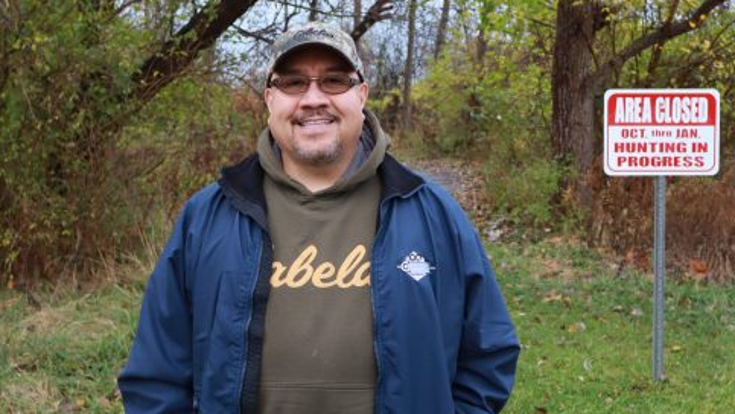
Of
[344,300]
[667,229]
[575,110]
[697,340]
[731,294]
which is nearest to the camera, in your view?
[344,300]

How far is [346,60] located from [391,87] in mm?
38261

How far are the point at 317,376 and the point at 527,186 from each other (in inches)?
486

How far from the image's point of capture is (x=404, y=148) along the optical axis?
1272 inches

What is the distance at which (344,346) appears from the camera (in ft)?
7.72

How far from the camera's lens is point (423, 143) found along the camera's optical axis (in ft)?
100

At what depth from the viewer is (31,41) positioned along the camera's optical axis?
316 inches

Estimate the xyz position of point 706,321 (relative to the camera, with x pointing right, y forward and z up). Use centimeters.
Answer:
(314, 820, -106)

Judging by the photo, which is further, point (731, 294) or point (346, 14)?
point (346, 14)

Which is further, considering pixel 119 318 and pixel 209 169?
pixel 209 169

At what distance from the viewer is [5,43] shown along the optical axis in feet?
26.6

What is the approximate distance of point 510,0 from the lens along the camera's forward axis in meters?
13.6

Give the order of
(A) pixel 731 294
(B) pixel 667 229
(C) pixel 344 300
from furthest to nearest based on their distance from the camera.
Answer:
(B) pixel 667 229 > (A) pixel 731 294 > (C) pixel 344 300

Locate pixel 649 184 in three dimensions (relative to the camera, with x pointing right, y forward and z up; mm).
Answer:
(3933, 12436, 309)

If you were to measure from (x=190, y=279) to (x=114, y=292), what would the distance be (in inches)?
263

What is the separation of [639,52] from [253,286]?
12.1 metres

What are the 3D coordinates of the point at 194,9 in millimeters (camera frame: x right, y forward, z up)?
(-1959, 10283, 2228)

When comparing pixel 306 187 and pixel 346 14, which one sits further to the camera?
pixel 346 14

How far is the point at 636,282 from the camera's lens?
9.85 meters

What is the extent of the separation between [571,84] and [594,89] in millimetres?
358

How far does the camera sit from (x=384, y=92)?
122ft

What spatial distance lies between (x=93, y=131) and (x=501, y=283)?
462cm

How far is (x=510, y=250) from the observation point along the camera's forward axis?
1239 centimetres
